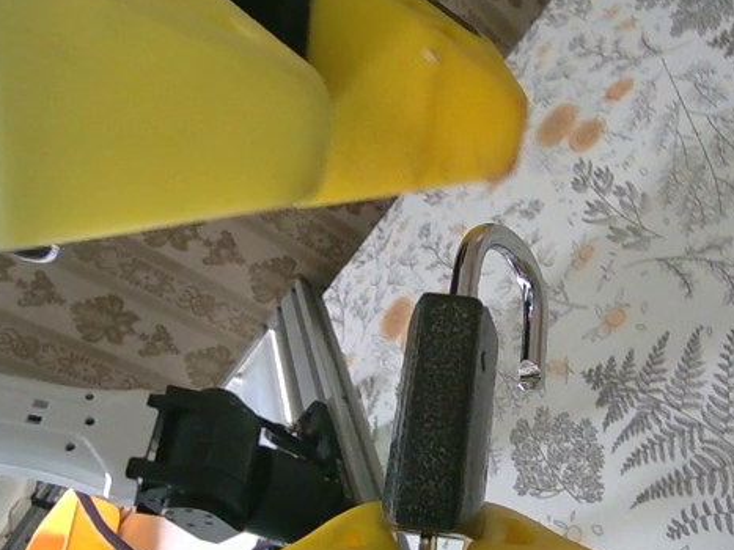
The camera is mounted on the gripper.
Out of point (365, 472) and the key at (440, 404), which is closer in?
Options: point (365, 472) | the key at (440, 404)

the key at (440, 404)

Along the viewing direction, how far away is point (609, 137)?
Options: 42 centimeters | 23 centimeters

42 centimeters

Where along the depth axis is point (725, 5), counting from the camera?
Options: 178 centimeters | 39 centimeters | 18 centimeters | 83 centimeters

39 centimeters

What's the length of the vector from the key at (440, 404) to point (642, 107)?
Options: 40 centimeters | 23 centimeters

40 centimeters

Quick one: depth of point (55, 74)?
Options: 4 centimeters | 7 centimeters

7 centimeters

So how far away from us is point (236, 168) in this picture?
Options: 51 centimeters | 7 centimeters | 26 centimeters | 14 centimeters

7 centimeters

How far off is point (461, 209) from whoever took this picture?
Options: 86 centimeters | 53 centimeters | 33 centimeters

53 centimeters

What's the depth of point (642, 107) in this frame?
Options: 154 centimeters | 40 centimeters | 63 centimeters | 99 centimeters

40 centimeters

